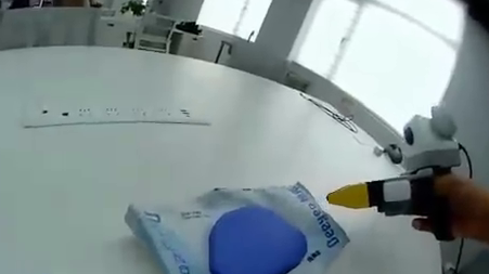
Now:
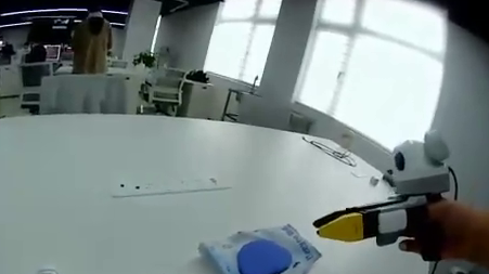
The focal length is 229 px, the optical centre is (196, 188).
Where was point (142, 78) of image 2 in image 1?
[129, 26]
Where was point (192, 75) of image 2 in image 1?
[183, 25]
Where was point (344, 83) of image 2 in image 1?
[347, 49]
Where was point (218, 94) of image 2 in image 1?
[209, 46]
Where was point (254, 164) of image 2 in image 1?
[244, 104]
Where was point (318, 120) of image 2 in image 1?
[315, 83]
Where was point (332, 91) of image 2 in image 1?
[333, 55]
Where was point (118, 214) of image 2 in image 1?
[20, 153]
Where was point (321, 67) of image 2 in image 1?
[324, 30]
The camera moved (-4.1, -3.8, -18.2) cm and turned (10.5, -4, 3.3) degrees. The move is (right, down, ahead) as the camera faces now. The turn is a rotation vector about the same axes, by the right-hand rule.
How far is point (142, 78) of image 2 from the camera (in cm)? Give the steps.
In image 1: (129, 26)
Lens distortion: too large to triangulate
Estimated depth ≈ 291.1 cm
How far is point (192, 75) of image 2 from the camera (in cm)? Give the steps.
In image 1: (183, 25)
Lens distortion: too large to triangulate
Estimated depth ≈ 326.9 cm
